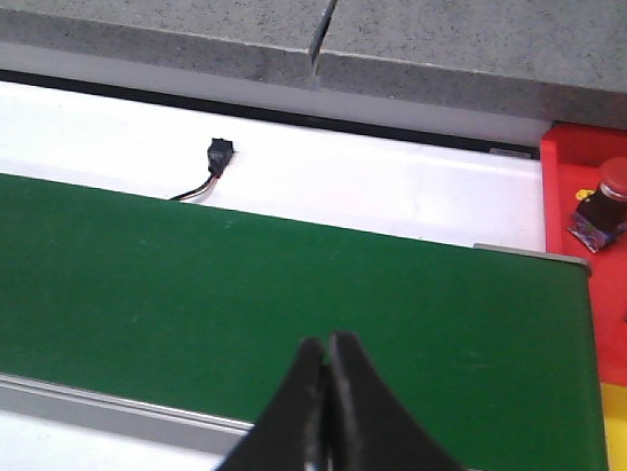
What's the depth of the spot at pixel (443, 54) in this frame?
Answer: The spot at pixel (443, 54) is at a depth of 19.0 in.
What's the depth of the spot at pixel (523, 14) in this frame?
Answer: The spot at pixel (523, 14) is at a depth of 20.4 in.
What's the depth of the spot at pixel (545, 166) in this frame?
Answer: The spot at pixel (545, 166) is at a depth of 19.3 in.
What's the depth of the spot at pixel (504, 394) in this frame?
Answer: The spot at pixel (504, 394) is at a depth of 12.9 in.
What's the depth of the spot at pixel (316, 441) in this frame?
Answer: The spot at pixel (316, 441) is at a depth of 3.0 in.
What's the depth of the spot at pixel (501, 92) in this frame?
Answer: The spot at pixel (501, 92) is at a depth of 18.8 in.
